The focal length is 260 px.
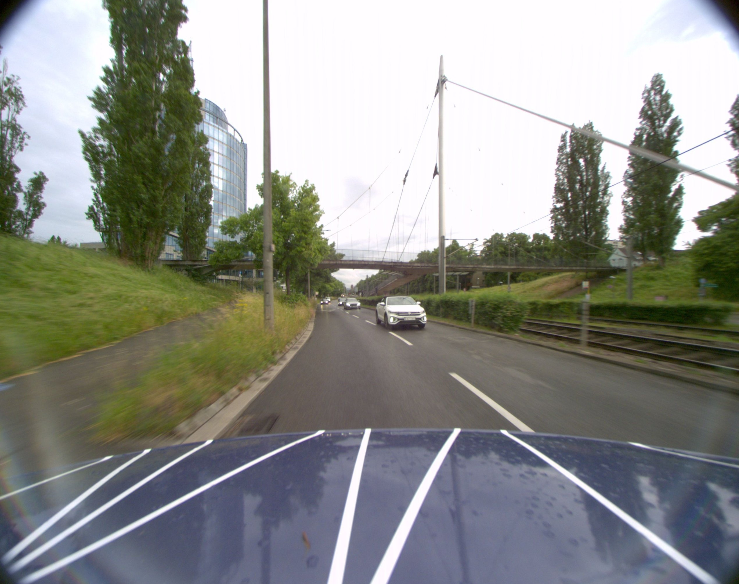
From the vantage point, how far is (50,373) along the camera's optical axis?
4.93 meters

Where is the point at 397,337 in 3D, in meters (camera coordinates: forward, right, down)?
(10.28, 1.09, 1.77)

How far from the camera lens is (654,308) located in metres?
14.5

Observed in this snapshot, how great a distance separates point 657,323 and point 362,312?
20350mm

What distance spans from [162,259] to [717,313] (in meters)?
38.1

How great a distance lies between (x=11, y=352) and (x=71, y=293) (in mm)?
6000

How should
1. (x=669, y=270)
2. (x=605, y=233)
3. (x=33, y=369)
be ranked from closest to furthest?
(x=33, y=369) < (x=669, y=270) < (x=605, y=233)

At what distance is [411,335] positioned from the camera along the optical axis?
35.3ft

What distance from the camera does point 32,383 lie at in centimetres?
442

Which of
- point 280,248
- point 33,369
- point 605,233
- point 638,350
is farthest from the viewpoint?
point 605,233

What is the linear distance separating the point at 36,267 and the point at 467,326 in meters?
17.1

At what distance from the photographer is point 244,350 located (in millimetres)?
5846

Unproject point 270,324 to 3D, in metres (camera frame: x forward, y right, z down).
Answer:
(7.53, -2.84, 0.93)

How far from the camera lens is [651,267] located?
3780cm

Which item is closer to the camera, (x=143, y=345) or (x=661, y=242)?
(x=143, y=345)

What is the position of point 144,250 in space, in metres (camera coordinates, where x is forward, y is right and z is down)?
(17.37, -14.84, -2.71)

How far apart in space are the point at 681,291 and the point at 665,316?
83.3ft

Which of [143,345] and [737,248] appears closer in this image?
[143,345]

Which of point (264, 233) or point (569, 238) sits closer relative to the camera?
point (264, 233)

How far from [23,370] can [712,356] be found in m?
15.0

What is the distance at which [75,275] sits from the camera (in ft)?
33.6

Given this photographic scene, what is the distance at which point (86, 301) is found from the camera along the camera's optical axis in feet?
27.3

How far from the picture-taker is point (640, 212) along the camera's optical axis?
36841 millimetres
